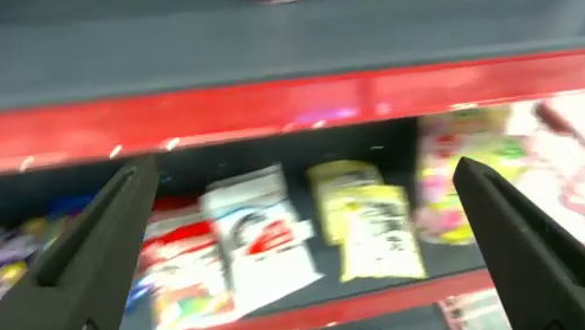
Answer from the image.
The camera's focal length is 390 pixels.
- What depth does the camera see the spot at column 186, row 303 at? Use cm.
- About 57.5cm
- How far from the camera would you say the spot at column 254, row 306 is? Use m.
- About 0.590m
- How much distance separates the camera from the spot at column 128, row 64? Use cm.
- About 32.3cm
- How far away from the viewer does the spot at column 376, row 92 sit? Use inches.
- About 12.7in
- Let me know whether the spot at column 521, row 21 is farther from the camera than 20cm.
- Yes
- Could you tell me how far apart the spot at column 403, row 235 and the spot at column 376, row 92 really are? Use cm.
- About 41.6cm
